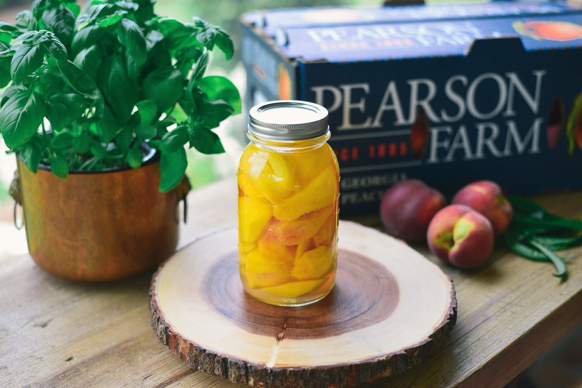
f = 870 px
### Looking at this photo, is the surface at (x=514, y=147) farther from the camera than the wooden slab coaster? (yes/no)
yes

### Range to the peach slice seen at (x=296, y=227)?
795 mm

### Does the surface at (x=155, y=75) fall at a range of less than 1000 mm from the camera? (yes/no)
yes

